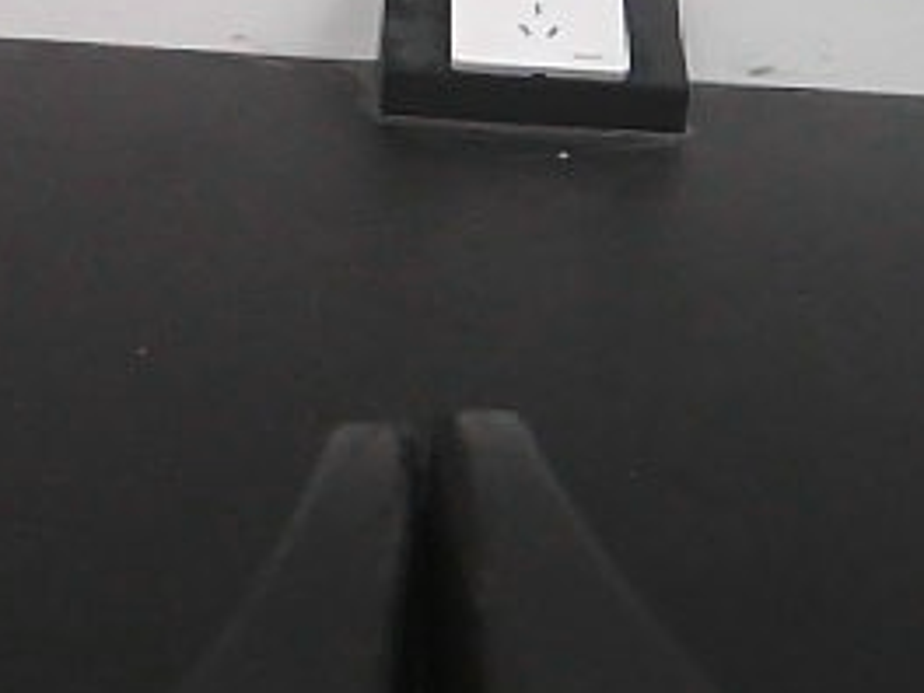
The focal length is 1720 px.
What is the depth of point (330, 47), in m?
0.90
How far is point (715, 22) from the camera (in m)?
0.90
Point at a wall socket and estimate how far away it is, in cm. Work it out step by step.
Position in the image: (537, 5)
Edge pixels: (453, 8), (624, 8)
Apparent size = 624 - 453 = 171 px
True size ~ 8.5 cm
Depth = focal length * true size / apparent size = 1720 * 8.5 / 171 = 85.5 cm
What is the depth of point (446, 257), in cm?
66.4
